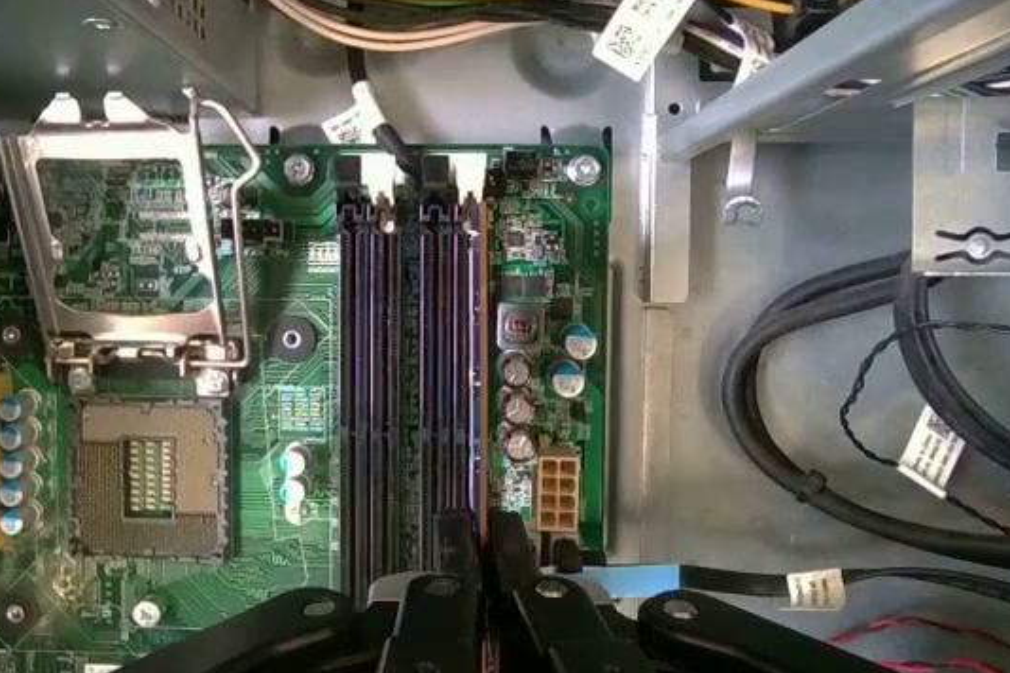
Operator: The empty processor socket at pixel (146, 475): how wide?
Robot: 4.0 centimeters
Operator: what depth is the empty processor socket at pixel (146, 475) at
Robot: 19.5 centimeters
